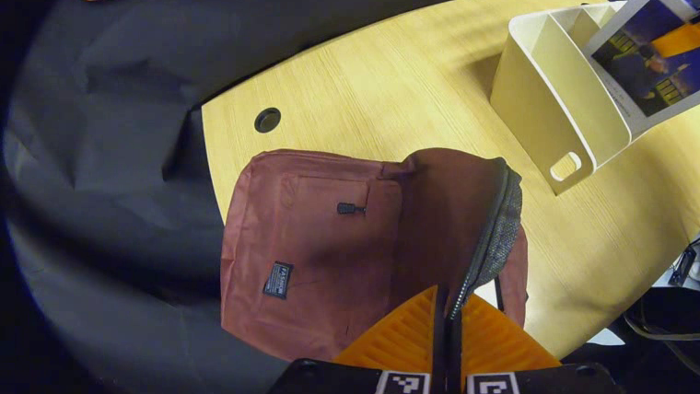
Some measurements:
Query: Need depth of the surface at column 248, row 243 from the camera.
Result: 0.385 m.
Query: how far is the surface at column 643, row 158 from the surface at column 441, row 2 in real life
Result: 0.603 m.
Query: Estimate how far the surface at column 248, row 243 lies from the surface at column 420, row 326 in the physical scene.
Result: 0.328 m.
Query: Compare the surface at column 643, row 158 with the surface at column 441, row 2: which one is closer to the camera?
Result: The surface at column 643, row 158.
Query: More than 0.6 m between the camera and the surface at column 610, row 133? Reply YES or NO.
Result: NO.
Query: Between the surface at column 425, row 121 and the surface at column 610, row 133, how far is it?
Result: 0.299 m.
